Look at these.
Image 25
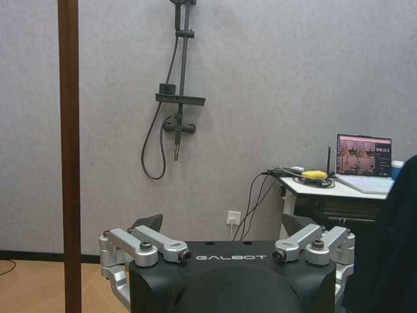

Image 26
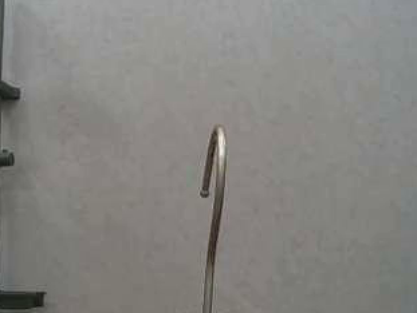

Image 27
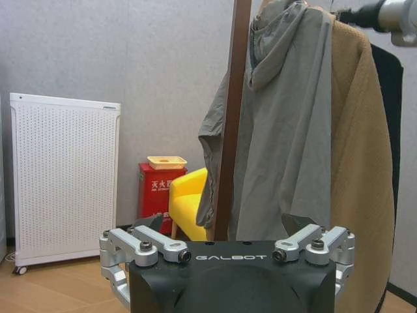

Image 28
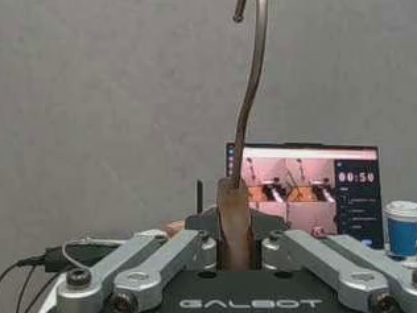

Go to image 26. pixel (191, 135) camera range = 4ft
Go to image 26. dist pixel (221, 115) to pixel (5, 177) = 2ft
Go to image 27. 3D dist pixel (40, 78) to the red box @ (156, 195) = 3ft
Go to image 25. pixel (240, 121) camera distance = 4ft
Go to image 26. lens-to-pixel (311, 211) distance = 4ft
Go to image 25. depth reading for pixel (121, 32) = 4ft
